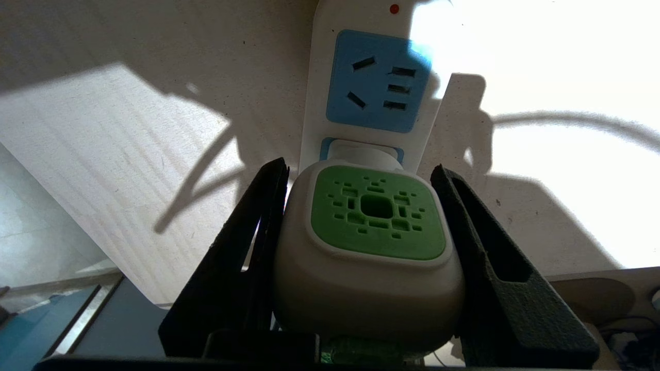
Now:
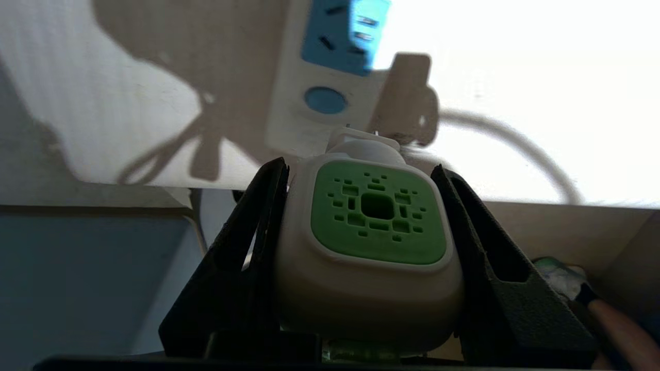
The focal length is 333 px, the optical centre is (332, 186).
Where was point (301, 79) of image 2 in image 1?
hidden
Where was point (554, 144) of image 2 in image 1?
[620, 223]
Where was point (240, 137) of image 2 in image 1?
hidden
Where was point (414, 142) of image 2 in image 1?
hidden
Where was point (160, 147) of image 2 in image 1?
hidden
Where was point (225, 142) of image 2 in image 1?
hidden
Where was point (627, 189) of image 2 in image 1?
out of view
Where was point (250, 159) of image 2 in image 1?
hidden
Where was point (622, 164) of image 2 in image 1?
out of view
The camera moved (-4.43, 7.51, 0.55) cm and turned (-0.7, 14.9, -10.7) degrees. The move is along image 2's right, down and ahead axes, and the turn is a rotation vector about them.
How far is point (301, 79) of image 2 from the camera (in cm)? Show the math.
Match in image 1: hidden, so can't triangulate
Estimated depth ≈ 19.1 cm
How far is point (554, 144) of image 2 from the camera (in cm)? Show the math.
Match in image 1: (620, 223)
Lens distortion: small
Corrected for the turn = (620, 223) rotated by (0.7, -14.9, 10.7) degrees = (485, 251)
Disparity in y = 251 - 144 = 107 px
Pixels from centre = 251 - 186 = 65 px
Depth = (focal length · move down - pixels from centre · move ahead) / disparity = (333 · 7.51 - 65 · 0.55) / 107 = (2500.83 - 35.75) / 107 = 2465.08 / 107 = 23.0 cm
